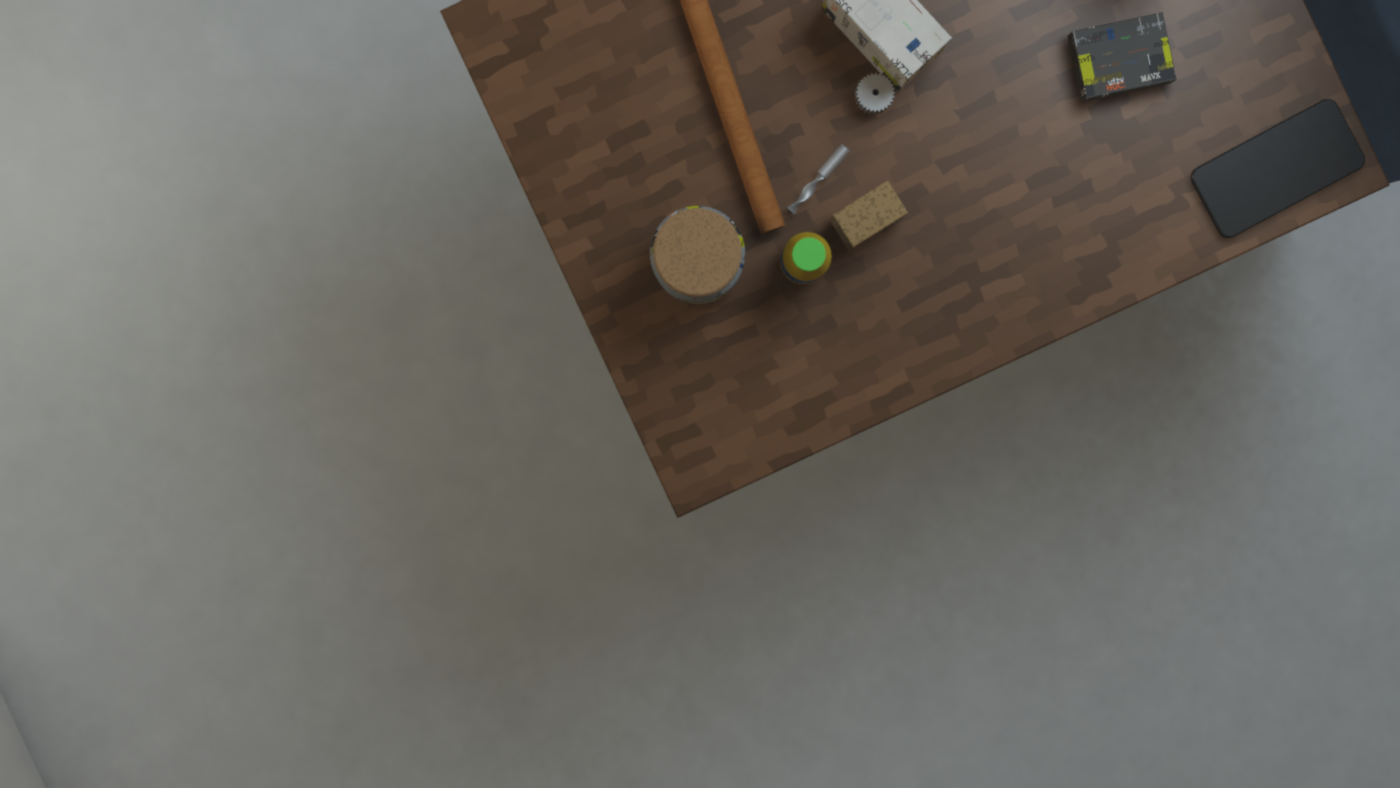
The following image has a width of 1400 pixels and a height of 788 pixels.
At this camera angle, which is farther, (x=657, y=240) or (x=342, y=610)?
(x=342, y=610)

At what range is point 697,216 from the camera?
5.724 ft

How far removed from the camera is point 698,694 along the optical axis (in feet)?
8.180

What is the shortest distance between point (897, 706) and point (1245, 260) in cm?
73.2

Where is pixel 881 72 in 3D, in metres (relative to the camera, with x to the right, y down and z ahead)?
(0.174, -0.309, 1.843)

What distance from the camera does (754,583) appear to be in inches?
98.07

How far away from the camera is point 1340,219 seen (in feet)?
8.140

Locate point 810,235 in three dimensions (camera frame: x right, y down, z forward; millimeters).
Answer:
(102, -146, 1765)

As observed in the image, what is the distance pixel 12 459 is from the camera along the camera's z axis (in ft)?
8.182

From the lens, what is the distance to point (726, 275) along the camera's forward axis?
1.745m

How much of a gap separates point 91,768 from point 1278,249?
1.681 meters

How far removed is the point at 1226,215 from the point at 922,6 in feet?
1.186

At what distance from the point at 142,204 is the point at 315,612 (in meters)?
0.575

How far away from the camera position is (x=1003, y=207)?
1.852 metres

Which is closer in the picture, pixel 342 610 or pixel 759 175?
pixel 759 175

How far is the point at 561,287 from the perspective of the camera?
2.487 meters
